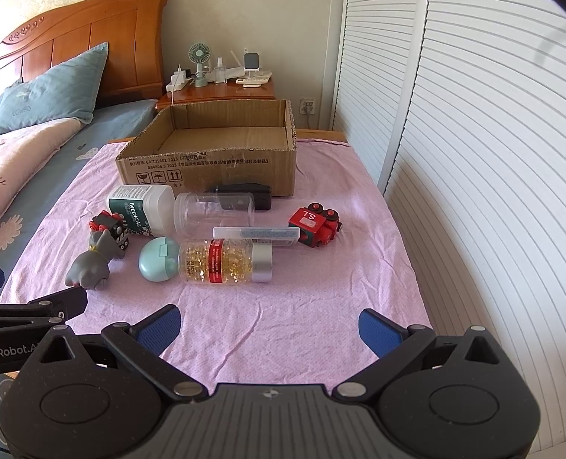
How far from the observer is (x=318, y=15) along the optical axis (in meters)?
1.07

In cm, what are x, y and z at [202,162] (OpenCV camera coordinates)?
(-10.5, -9.0, 34.7)

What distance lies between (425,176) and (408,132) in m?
0.14

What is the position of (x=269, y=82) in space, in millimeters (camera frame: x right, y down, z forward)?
(-54, -676, 1146)

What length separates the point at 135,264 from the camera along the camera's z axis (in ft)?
0.98

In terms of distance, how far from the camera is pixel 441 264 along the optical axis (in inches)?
20.37

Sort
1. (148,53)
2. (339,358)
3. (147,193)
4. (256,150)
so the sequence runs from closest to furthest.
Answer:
(339,358), (147,193), (256,150), (148,53)

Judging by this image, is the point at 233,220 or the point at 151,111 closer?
the point at 233,220

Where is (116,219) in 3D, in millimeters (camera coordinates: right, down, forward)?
(-201, -14, 293)

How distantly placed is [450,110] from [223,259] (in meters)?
0.51

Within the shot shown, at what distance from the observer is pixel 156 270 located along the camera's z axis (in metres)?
0.27

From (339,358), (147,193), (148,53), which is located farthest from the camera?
(148,53)

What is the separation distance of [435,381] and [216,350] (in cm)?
21.6

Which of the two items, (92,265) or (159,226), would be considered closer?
(92,265)

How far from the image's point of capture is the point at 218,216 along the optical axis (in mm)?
309

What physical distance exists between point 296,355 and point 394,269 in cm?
15.1

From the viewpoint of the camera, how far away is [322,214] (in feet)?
1.11

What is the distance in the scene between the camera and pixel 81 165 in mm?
651

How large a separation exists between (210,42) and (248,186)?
1208 millimetres

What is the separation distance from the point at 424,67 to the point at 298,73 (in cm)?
93.3

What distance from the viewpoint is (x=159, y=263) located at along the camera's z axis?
276 mm

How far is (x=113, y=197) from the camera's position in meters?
0.30

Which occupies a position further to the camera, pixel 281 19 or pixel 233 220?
pixel 281 19
